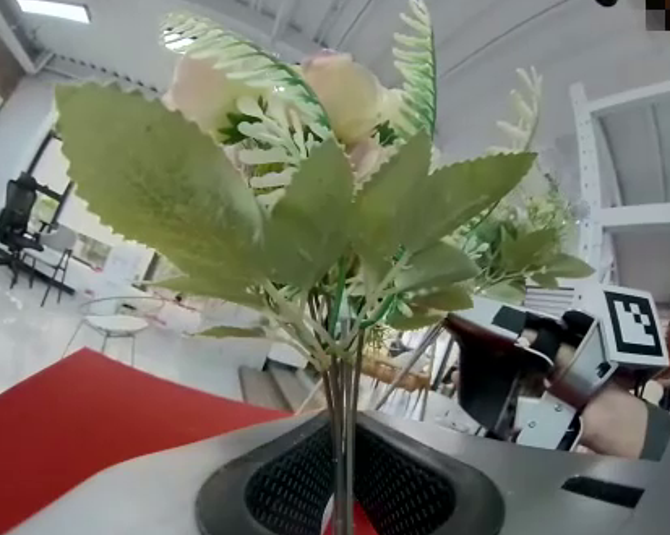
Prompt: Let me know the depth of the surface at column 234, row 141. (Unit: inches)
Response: 4.5

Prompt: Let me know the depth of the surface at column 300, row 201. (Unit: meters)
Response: 0.085

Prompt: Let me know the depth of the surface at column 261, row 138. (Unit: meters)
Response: 0.113

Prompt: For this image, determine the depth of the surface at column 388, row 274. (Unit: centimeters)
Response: 9.6

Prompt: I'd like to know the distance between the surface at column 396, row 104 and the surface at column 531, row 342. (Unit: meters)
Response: 0.185

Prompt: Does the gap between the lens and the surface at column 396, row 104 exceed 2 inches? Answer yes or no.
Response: yes

